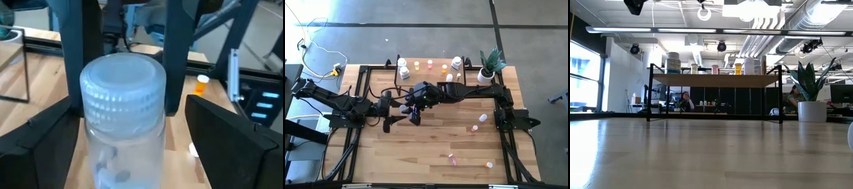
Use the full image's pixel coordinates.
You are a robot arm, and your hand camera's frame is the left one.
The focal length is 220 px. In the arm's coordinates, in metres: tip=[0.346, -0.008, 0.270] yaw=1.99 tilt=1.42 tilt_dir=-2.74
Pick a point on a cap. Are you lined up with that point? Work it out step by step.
Cap: at (123, 99)
Spot straight below the gripper: (138, 105)
Gap right in the image ≈ -0.010 m
Gap up in the image ≈ -0.018 m (measured parallel to the ground, though from here the point appears above the landing spot)
Image right, in the arm's axes = (cos(yaw), sin(yaw)) = (cos(1.99), sin(1.99)) = (-0.407, 0.913)
Image up, in the arm's axes = (-sin(yaw), cos(yaw)) = (-0.913, -0.407)
Move = gap right × image right + gap up × image up = -0.010 × (-0.407, 0.913) + (-0.018) × (-0.913, -0.407) = (0.021, -0.002) m
New position = tip + move = (0.346, -0.008) + (0.021, -0.002) = (0.367, -0.010) m
Distance to move = √(0.021² + (-0.002)²) = 0.021 m
Lined up (within 0.02 m)? 0.021 ≥ 0.02, so no
